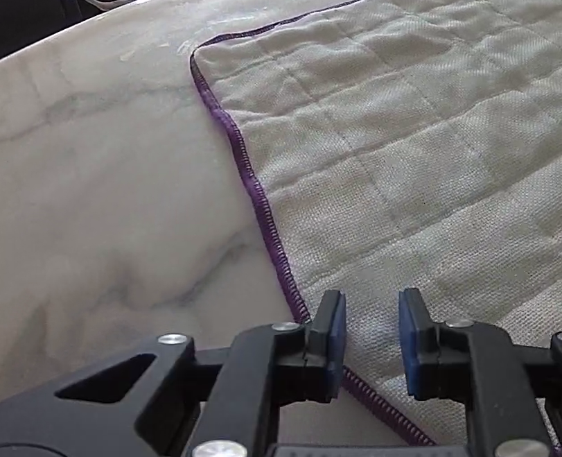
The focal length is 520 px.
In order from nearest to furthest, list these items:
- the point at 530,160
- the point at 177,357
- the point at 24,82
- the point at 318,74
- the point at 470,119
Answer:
the point at 177,357 → the point at 530,160 → the point at 470,119 → the point at 318,74 → the point at 24,82

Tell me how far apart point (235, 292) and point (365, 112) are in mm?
113

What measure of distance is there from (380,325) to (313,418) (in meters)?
0.04

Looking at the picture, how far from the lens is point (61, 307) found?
20.4cm

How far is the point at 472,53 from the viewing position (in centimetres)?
26.0

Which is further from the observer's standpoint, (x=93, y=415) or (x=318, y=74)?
(x=318, y=74)

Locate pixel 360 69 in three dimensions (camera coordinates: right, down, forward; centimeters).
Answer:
(4.2, -8.7, 27.0)

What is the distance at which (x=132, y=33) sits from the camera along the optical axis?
1.176 feet

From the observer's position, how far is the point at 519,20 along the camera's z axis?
0.913 ft

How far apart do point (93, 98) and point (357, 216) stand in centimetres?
19.7

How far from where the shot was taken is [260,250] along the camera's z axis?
204mm

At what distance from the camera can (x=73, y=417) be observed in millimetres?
70

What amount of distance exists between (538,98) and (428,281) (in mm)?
121

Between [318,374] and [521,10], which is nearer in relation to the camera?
[318,374]

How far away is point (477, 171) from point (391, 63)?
9.3cm

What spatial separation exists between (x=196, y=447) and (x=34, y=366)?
5.98 inches

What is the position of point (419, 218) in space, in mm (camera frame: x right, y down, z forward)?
(55, -4, 199)

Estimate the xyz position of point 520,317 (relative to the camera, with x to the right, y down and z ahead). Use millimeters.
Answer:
(81, 32, 162)

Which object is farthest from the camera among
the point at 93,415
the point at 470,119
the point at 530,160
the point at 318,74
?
the point at 318,74

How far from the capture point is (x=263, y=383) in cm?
8.4

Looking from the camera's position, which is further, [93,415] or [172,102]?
[172,102]

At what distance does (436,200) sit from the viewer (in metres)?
0.20

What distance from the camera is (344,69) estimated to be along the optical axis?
0.27 metres
